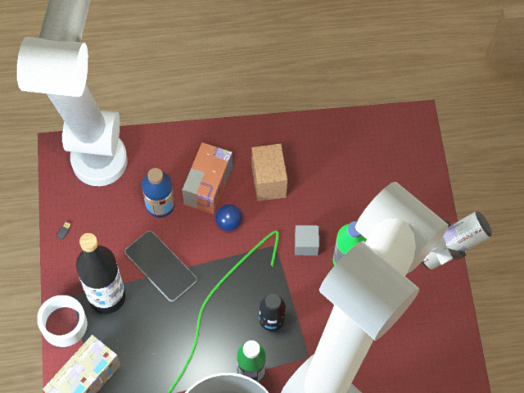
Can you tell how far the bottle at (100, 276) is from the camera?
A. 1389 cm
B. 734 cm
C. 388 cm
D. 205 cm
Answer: D
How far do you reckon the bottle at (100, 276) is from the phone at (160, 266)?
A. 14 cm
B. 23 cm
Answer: B
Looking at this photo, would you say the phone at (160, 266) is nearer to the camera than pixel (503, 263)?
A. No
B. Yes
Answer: B
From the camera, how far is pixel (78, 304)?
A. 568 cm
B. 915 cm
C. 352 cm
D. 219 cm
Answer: D
